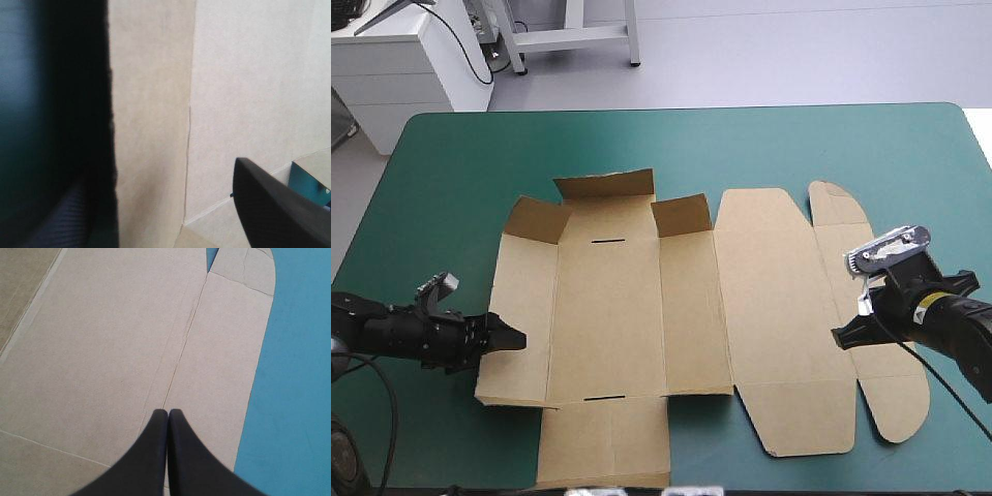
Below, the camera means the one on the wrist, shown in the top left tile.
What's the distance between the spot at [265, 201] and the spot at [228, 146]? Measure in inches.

5.8 inches.

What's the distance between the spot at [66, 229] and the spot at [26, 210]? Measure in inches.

0.6 inches.

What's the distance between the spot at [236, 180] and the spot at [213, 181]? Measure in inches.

4.6 inches.

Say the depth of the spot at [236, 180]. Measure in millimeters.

115 millimeters.

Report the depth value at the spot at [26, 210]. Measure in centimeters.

7.8 centimeters.

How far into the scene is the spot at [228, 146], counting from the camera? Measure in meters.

0.232 meters.

